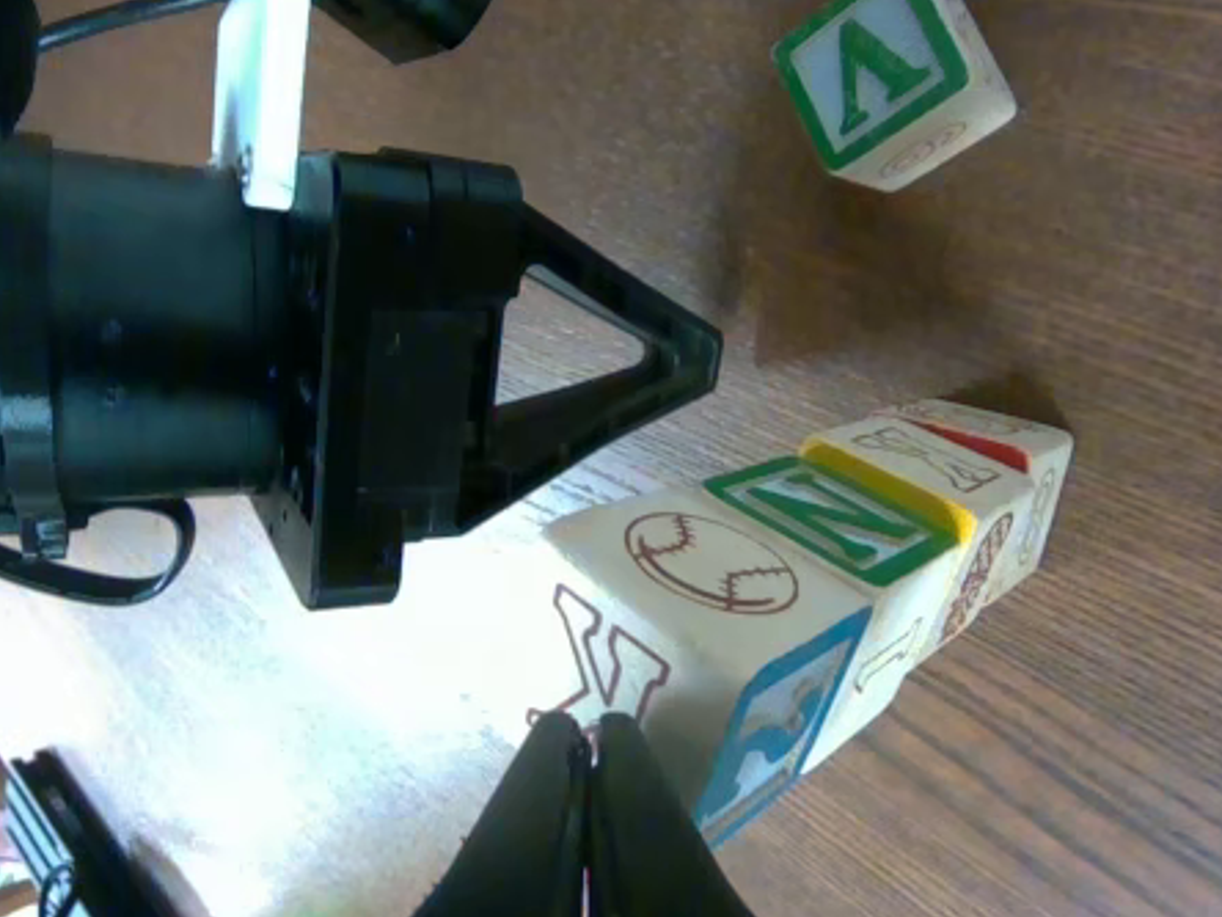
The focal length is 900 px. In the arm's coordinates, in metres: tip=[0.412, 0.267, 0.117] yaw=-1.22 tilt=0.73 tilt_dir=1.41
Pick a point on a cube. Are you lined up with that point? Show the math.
Cube: at (901, 92)
Going straight down, the gripper lands at: (943, 548)
Gap right in the picture: about -0.002 m
Gap up in the picture: about 0.090 m
Picture right, in the arm's axes = (cos(yaw), sin(yaw)) = (cos(-1.22), sin(-1.22)) = (0.344, -0.939)
Picture up, in the arm's axes = (-sin(yaw), cos(yaw)) = (0.939, 0.344)
Move = gap right * picture right + gap up * picture up = -0.002 * (0.344, -0.939) + 0.090 * (0.939, 0.344) = (0.084, 0.033) m
Target = tip + move = (0.412, 0.267) + (0.084, 0.033) = (0.496, 0.300) m
Distance to move = sqrt(0.084^2 + 0.033^2) = 0.090 m
Lined up (within 0.02 m)? 0.090 >= 0.02, so no
